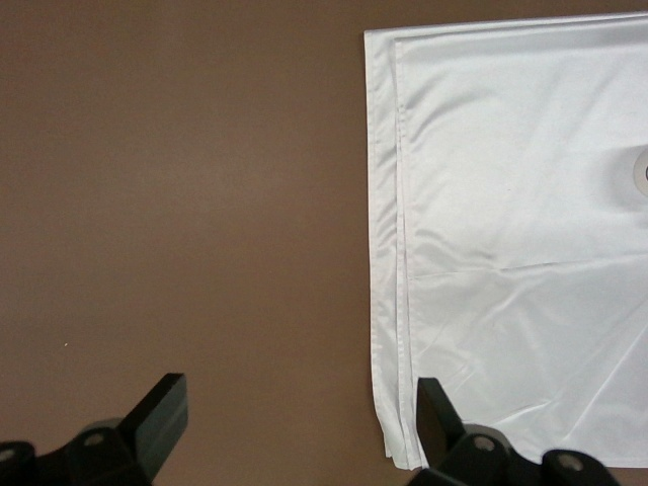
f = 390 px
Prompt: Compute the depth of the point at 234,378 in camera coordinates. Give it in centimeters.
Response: Estimated at 63.9 centimeters.

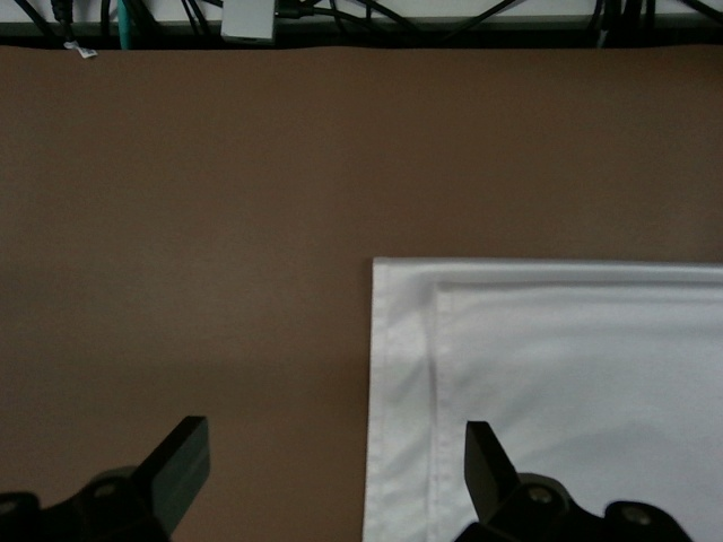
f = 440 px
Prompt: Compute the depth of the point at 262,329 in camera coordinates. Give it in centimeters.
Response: Estimated at 30.3 centimeters.

